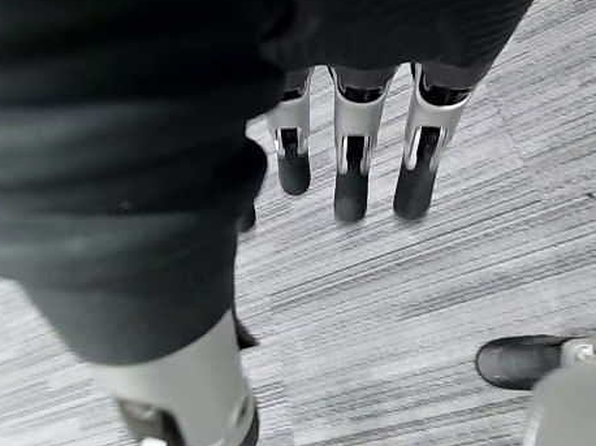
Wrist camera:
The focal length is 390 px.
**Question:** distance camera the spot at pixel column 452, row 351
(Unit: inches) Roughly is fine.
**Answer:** Around 22 in.

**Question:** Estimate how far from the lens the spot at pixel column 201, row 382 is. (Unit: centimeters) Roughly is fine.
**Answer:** Approximately 7 cm.

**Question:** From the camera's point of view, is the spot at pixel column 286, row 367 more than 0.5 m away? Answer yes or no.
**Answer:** Yes.

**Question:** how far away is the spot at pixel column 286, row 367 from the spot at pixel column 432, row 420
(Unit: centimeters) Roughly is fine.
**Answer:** roughly 24 cm

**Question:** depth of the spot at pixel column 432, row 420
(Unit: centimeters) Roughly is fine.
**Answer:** Its depth is about 55 cm.

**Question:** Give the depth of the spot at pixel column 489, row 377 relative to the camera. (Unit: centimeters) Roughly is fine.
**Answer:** Somewhere near 53 cm.

